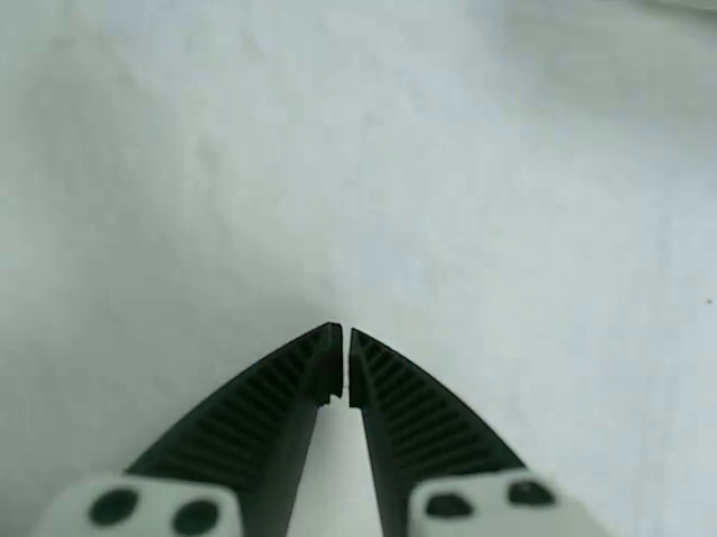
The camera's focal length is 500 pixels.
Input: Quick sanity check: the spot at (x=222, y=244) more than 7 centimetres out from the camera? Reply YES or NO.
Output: YES.
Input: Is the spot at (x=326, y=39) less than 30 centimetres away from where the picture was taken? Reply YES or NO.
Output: YES.
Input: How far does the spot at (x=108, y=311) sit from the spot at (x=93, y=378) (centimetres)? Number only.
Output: 1.8
